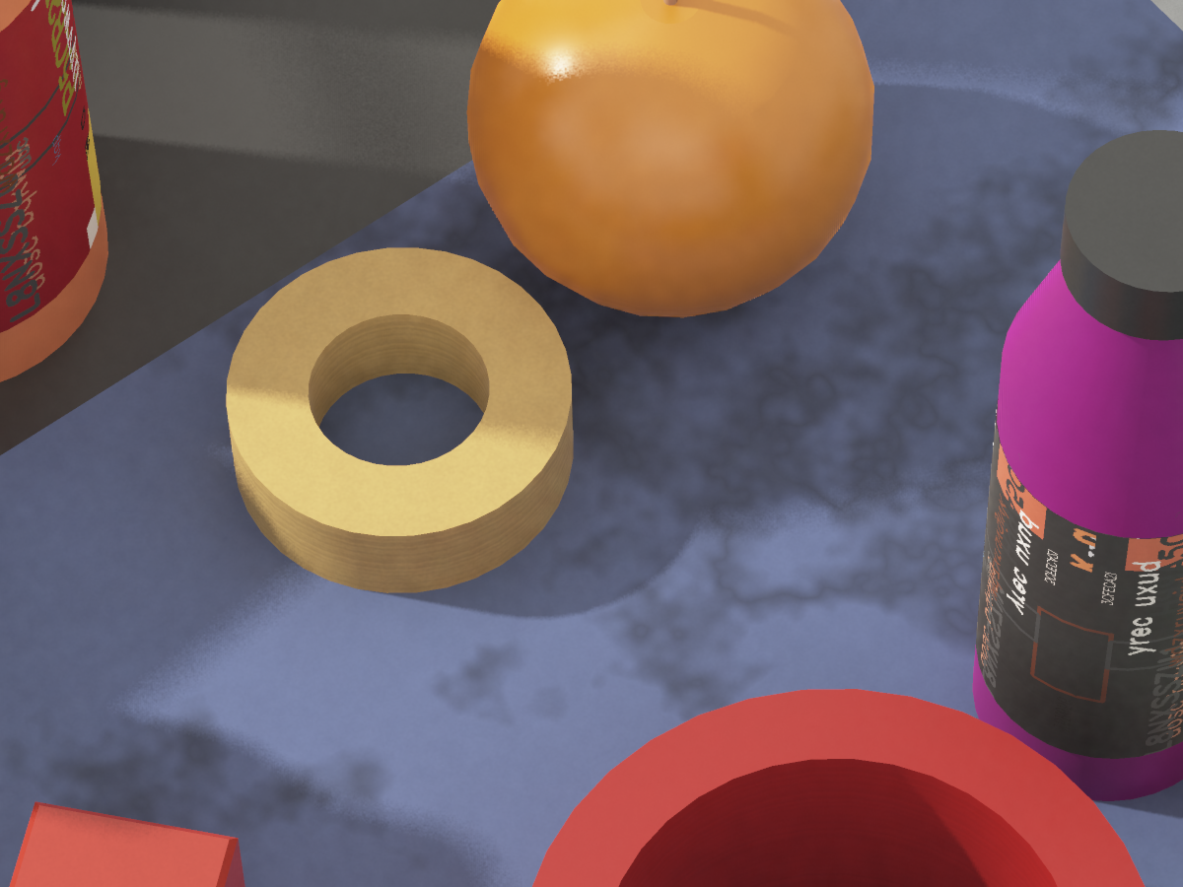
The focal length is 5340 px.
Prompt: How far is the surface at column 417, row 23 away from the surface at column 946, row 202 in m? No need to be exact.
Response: Estimated: 0.11 meters.

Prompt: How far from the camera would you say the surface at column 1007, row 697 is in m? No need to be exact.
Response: Approximately 0.90 meters.

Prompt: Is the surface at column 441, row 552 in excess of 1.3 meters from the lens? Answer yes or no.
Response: No

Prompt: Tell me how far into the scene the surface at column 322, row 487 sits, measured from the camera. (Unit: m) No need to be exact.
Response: Around 0.93 meters.

